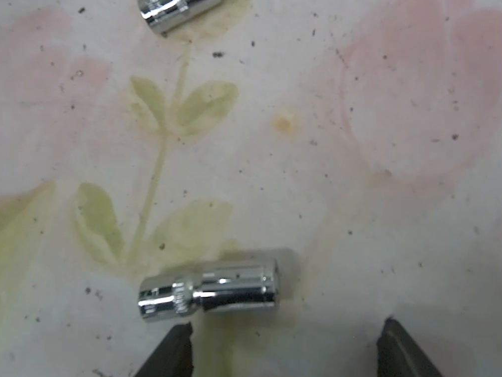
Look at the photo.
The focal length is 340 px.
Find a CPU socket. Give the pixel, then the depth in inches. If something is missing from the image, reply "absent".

absent

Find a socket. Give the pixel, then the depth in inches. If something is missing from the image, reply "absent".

[209, 291], 4.0 inches

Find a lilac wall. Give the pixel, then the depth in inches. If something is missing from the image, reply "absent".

absent

